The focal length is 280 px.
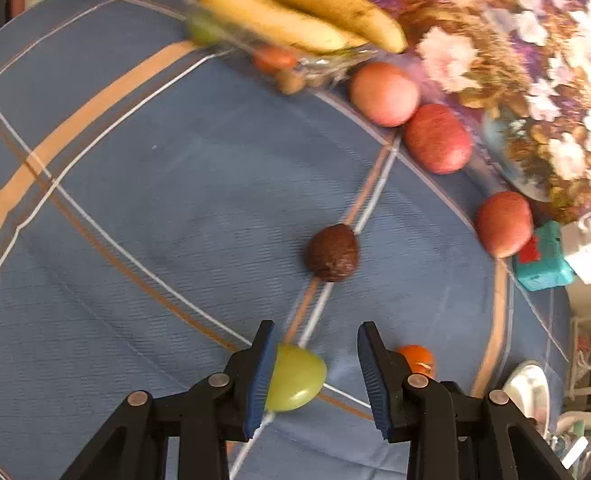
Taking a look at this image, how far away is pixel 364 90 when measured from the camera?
0.229 metres

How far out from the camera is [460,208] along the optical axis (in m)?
0.268

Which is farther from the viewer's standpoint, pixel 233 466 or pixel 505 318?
pixel 505 318

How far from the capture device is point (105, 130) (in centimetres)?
15.2

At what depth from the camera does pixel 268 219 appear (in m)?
0.177

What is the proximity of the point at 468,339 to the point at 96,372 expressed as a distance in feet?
0.951

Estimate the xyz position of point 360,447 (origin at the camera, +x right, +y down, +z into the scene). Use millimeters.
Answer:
(42, 142, 146)

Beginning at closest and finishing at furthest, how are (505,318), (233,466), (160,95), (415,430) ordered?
(415,430), (233,466), (160,95), (505,318)

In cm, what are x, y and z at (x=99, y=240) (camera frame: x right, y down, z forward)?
(-11.5, -0.1, 13.2)

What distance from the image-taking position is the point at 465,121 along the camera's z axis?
10.28 inches

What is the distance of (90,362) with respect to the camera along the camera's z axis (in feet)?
0.358

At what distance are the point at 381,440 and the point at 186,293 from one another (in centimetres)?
16.7

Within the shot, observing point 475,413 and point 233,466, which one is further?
point 233,466

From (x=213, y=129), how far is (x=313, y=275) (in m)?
0.125

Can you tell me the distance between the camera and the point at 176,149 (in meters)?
0.169

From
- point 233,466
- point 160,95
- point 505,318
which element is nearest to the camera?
point 233,466

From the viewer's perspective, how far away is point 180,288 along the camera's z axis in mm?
144

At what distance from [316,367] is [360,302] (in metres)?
0.065

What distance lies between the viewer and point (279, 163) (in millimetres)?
195

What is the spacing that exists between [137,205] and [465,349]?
0.284m

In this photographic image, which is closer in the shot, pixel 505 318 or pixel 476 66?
pixel 476 66

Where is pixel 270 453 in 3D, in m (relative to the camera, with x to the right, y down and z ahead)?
(-0.017, 0.126, 0.128)

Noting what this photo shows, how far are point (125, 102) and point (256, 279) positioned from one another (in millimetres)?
169
